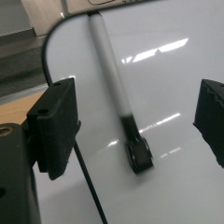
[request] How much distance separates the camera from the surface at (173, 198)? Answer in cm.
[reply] Depth: 16.7 centimeters.
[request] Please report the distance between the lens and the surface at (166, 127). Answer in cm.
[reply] It's about 16.4 centimeters away.
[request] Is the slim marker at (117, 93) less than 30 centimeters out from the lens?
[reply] yes
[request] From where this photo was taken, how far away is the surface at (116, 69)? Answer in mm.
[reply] That's 146 millimeters.
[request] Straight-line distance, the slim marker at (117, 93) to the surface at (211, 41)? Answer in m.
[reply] Approximately 0.098 meters.
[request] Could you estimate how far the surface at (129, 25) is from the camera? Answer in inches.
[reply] Depth: 5.9 inches.
